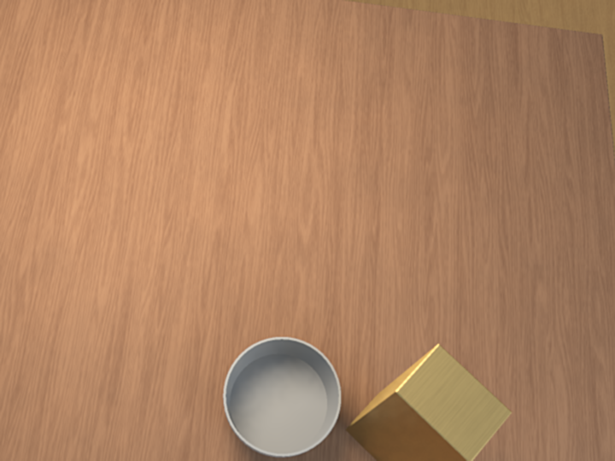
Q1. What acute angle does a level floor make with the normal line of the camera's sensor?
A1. Approx. 67°

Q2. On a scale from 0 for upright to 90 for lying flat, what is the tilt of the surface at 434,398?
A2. Approx. 90°

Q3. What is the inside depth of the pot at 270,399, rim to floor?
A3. Approx. 5 cm

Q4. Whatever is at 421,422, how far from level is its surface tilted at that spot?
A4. Approx. 89°

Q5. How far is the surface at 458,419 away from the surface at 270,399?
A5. Approx. 28 cm

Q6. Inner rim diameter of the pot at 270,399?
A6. Approx. 12 cm

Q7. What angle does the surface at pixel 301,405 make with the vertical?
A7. Approx. 90°

